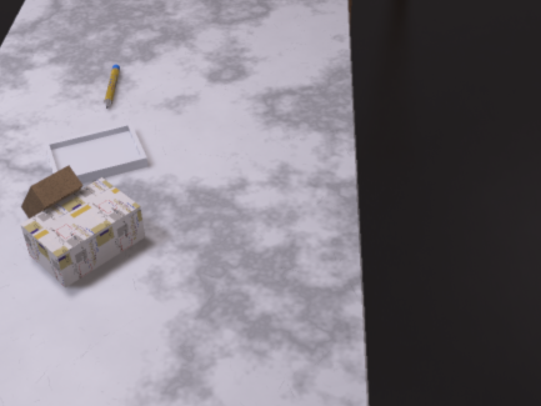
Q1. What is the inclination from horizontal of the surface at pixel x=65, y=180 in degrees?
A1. 37°.

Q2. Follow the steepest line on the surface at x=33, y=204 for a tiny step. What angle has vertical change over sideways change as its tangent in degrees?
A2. 90°.

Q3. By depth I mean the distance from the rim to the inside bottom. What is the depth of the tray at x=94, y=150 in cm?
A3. 1 centimetre.

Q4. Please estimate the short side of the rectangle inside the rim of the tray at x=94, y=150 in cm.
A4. 7 centimetres.

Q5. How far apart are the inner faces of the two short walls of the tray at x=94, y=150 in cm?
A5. 10 centimetres.

